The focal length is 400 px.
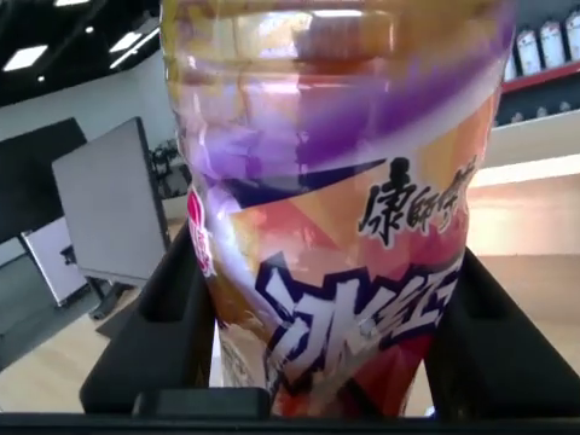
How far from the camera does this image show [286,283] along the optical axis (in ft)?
0.23

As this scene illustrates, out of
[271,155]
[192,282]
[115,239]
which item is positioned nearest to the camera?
[271,155]

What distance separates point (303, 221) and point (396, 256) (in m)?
0.02

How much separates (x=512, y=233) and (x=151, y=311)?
0.55 metres

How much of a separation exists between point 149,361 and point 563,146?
17.03 inches

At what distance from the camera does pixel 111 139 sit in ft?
2.25

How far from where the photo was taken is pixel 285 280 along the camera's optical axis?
71mm

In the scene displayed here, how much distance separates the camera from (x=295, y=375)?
0.08m

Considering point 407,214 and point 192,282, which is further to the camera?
point 192,282

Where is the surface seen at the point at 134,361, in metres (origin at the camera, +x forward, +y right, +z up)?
(0.069, -0.028, -0.026)

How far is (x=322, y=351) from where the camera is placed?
78mm

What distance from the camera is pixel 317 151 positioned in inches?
2.36

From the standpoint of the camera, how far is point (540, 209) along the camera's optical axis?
487mm

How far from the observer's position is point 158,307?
83mm

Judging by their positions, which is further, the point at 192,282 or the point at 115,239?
the point at 115,239

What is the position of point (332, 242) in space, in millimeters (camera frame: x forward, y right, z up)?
(67, 7, -4)

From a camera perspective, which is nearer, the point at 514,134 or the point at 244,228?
the point at 244,228

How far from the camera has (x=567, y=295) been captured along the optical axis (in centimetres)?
44.4

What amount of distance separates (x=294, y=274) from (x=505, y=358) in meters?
0.04

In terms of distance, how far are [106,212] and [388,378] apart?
2.634ft

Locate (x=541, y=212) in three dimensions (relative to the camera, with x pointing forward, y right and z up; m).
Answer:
(0.488, 0.308, 0.006)

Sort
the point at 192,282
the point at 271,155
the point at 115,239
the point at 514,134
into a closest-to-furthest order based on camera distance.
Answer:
the point at 271,155, the point at 192,282, the point at 514,134, the point at 115,239
